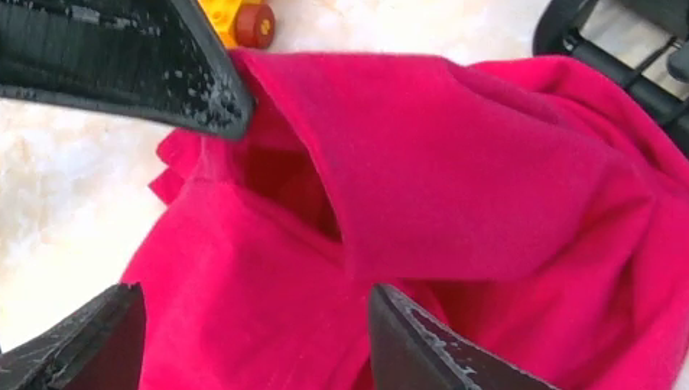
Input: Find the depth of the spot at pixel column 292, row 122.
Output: 16.8 centimeters
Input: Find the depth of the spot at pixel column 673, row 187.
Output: 26.4 centimeters
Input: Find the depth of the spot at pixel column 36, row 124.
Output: 41.7 centimeters
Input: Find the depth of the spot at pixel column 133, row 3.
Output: 14.9 centimeters
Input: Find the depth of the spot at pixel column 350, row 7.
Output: 39.0 centimeters
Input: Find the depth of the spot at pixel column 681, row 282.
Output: 25.0 centimeters
